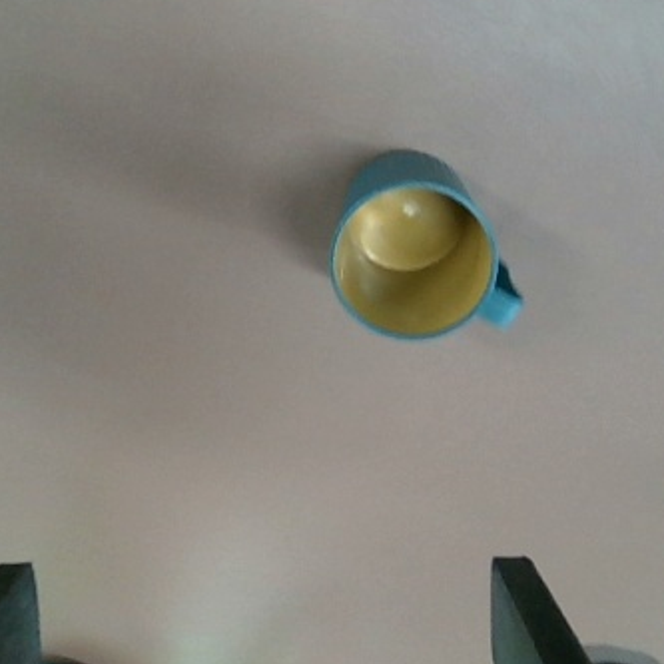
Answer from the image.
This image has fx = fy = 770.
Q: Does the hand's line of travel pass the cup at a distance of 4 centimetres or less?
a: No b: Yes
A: a: No
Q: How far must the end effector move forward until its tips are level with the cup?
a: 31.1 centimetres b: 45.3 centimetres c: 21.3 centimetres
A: a: 31.1 centimetres
